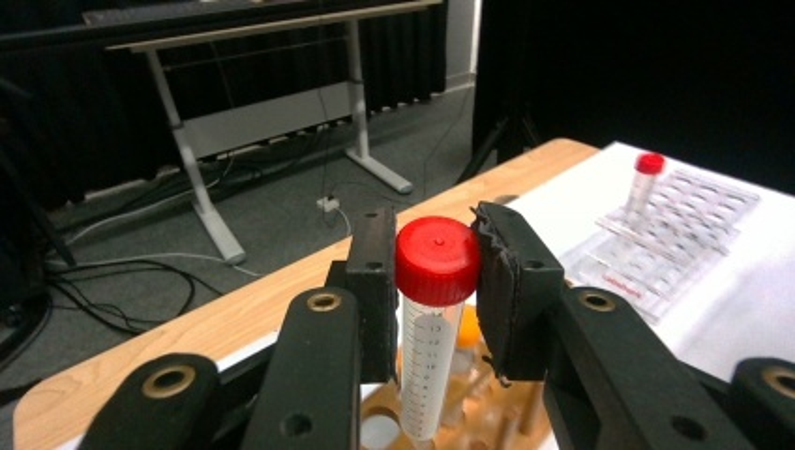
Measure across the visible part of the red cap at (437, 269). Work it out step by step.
Real size ~ 2.1 cm
Endpoints: (437, 218), (437, 306)
Size in the image = 306 - 218 = 88 px
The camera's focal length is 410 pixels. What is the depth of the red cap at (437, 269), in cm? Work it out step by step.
Depth = focal length * real size / size in the image = 410 * 2.1 / 88 = 9.8 cm
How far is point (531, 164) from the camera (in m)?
0.655
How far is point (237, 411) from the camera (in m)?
0.064
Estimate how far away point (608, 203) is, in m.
0.517
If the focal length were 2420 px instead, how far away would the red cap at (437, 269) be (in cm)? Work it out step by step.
Depth = focal length * real size / size in the image = 2420 * 2.1 / 88 = 57.8 cm
